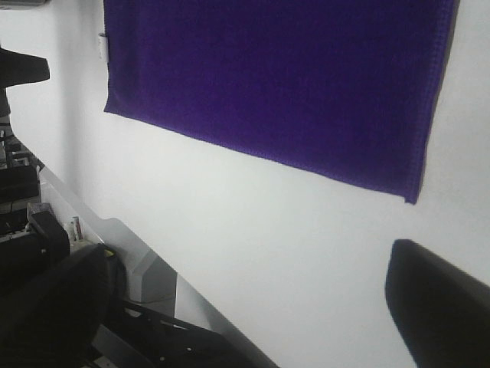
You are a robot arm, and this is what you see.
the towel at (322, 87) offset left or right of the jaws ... 47 millimeters to the right
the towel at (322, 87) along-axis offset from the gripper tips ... 123 millimeters
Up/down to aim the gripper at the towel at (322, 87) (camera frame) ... Up
